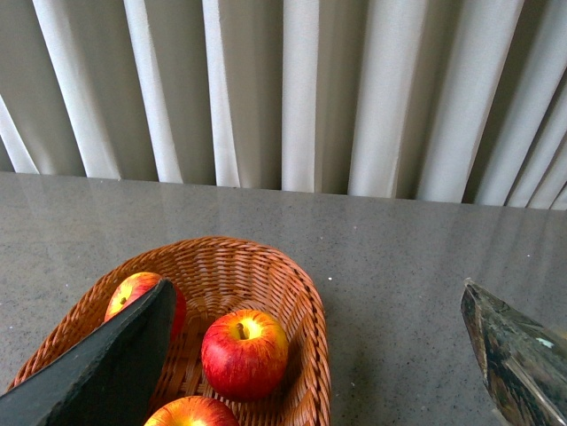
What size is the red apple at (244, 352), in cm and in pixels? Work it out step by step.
Real size ≈ 7.1 cm
Edges: (244, 310), (244, 400)
Size in the image = 400 − 310 = 90 px
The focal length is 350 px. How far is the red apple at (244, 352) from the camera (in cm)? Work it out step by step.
Distance = focal length × real size ÷ size in the image = 350 × 7.1 ÷ 90 = 27.6 cm
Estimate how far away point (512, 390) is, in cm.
7.8
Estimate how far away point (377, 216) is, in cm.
62.2
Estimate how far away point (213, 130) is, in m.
0.641
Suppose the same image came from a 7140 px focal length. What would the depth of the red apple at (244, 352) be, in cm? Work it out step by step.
Distance = focal length × real size ÷ size in the image = 7140 × 7.1 ÷ 90 = 563.3 cm
